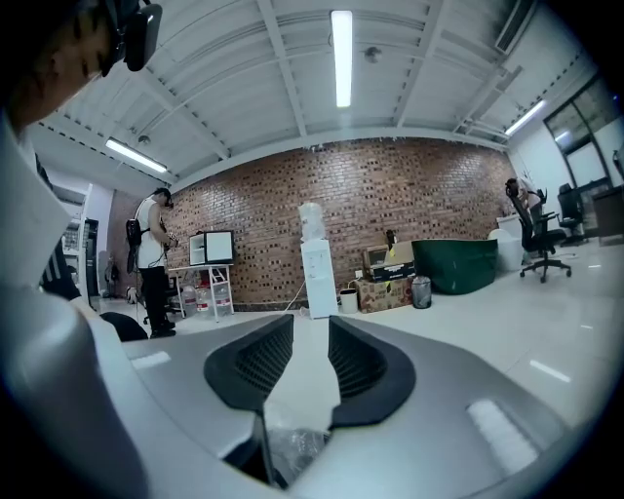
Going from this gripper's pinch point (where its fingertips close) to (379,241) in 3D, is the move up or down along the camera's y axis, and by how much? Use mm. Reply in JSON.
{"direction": "up", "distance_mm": 99}

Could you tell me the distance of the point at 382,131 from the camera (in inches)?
72.87

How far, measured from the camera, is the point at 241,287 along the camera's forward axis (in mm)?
2028

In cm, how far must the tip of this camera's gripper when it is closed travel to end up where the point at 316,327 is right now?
137.9

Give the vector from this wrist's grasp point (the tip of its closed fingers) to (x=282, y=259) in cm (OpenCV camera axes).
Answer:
(-41.3, 15.5, 188.2)

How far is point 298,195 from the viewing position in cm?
201.9

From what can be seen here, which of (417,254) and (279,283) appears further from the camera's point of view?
(279,283)

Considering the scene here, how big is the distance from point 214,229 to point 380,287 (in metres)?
2.52

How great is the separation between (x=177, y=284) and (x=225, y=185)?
173.8cm

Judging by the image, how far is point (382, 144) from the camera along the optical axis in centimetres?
193.2

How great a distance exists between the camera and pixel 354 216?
6.298 feet

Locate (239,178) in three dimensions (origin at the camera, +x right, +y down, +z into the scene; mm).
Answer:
(-1198, -1075, 2140)

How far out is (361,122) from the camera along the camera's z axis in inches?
71.59

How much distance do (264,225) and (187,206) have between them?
1.73 m

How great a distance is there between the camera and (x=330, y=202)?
6.455 feet

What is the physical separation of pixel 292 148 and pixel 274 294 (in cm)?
217.8

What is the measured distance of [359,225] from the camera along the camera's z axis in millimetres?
1906

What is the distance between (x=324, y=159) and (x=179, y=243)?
2918mm

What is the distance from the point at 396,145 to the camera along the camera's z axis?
1.91m

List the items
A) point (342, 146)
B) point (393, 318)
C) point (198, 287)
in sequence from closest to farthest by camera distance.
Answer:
1. point (393, 318)
2. point (198, 287)
3. point (342, 146)

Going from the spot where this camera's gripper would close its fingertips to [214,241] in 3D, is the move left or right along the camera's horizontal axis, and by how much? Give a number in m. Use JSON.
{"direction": "left", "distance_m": 1.324}

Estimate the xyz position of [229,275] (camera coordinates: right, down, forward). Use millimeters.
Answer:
(-1280, 474, 2064)

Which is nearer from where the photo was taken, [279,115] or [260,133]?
[279,115]

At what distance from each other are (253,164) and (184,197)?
1.59m

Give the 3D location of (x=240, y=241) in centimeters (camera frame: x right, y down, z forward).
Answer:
(-108.5, -5.1, 207.1)

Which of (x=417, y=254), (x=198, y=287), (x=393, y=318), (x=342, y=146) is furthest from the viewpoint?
(x=342, y=146)
